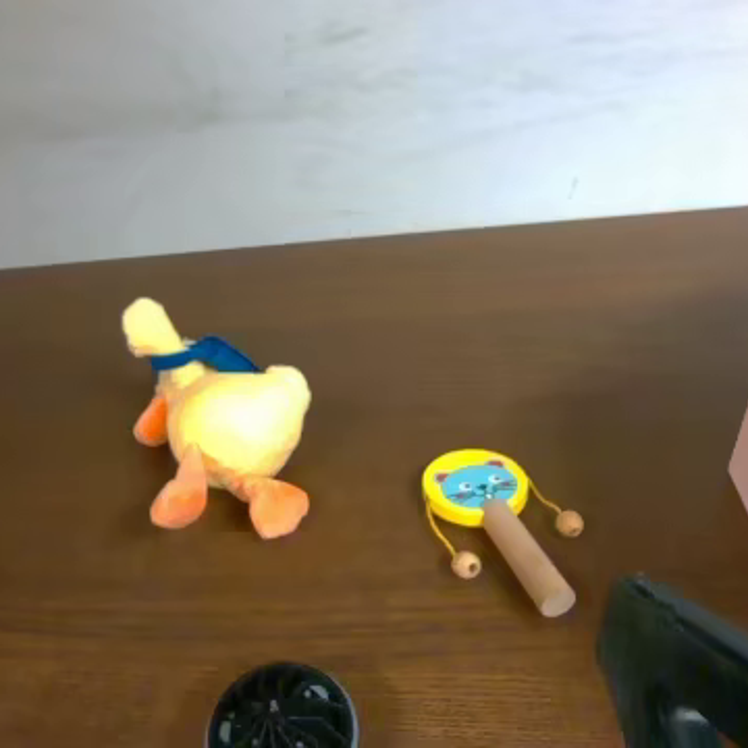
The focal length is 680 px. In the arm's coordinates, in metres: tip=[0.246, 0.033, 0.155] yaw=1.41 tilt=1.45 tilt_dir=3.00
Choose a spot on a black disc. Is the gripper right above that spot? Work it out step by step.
Black disc: pixel (287, 707)
Spot straight below the gripper: below the image
Gap right in the image: about -0.019 m
Gap up in the image: about 0.072 m
Image right, in the arm's axes = (cos(yaw), sin(yaw)) = (cos(1.41), sin(1.41)) = (0.160, 0.987)
Image up, in the arm's axes = (-sin(yaw), cos(yaw)) = (-0.987, 0.160)
Move = gap right * image right + gap up * image up = -0.019 * (0.160, 0.987) + 0.072 * (-0.987, 0.160) = (-0.074, -0.007) m
New position = tip + move = (0.246, 0.033) + (-0.074, -0.007) = (0.172, 0.026) m
Distance to move = sqrt((-0.074)^2 + (-0.007)^2) = 0.074 m
Lined up (within 0.02 m)? 0.074 >= 0.02, so no
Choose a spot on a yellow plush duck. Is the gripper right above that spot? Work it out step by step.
Yellow plush duck: pixel (227, 414)
Spot straight below the gripper: below the image
Gap right in the image: about -0.045 m
Gap up in the image: about 0.208 m
Image right, in the arm's axes = (cos(yaw), sin(yaw)) = (cos(1.41), sin(1.41)) = (0.160, 0.987)
Image up, in the arm's axes = (-sin(yaw), cos(yaw)) = (-0.987, 0.160)
Move = gap right * image right + gap up * image up = -0.045 * (0.160, 0.987) + 0.208 * (-0.987, 0.160) = (-0.212, -0.011) m
New position = tip + move = (0.246, 0.033) + (-0.212, -0.011) = (0.034, 0.022) m
Distance to move = sqrt((-0.212)^2 + (-0.011)^2) = 0.212 m
Lined up (within 0.02 m)? 0.212 >= 0.02, so no
